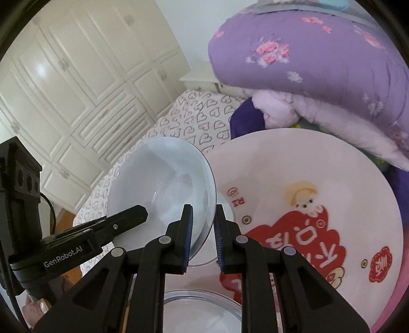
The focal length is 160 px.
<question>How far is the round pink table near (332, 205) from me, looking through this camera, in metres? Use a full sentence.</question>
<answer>The round pink table near (332, 205) has a depth from the camera of 0.197 m.</answer>
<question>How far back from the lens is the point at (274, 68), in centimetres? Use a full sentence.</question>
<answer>The point at (274, 68) sits 36.9 cm from the camera.</answer>
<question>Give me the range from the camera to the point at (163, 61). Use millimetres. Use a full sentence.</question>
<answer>The point at (163, 61) appears at a camera distance of 1354 mm.</answer>
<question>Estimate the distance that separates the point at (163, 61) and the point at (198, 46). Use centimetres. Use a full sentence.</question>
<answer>Measured in 3D, the distance from the point at (163, 61) to the point at (198, 46) is 40.6 cm.</answer>
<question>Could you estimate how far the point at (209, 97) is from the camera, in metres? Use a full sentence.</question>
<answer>The distance from the camera to the point at (209, 97) is 1.173 m.</answer>
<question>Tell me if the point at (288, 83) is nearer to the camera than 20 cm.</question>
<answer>no</answer>
